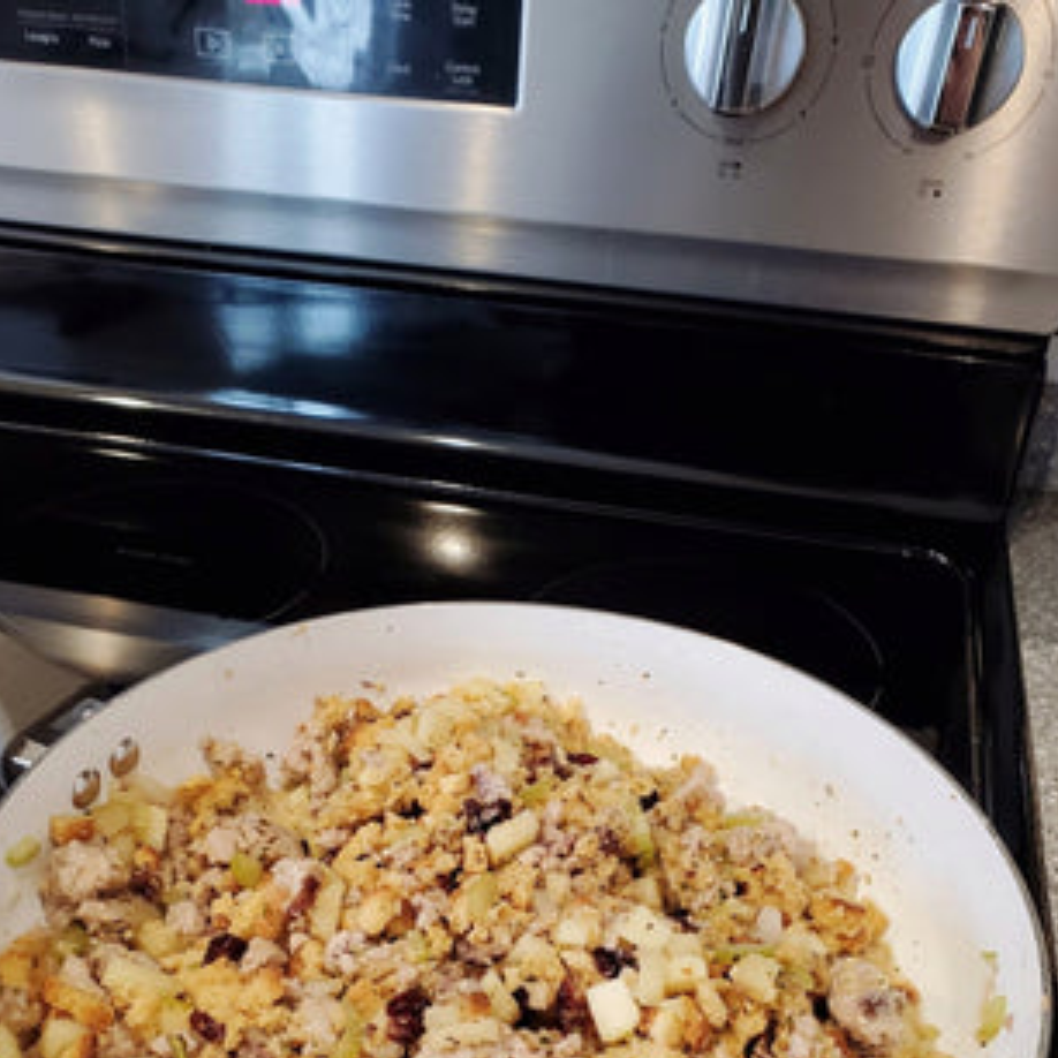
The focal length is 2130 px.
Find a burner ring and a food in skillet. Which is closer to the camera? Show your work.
Burner ring: at (738, 613), depth ≈ 85.3 cm
Food in skillet: at (468, 1042), depth ≈ 68.3 cm
Comparison: 68.3 < 85.3
Answer: food in skillet
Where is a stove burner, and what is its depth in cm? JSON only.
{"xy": [146, 572], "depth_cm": 87.2}
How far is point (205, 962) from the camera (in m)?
0.717
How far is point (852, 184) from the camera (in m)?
0.800
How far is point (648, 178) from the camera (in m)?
0.814
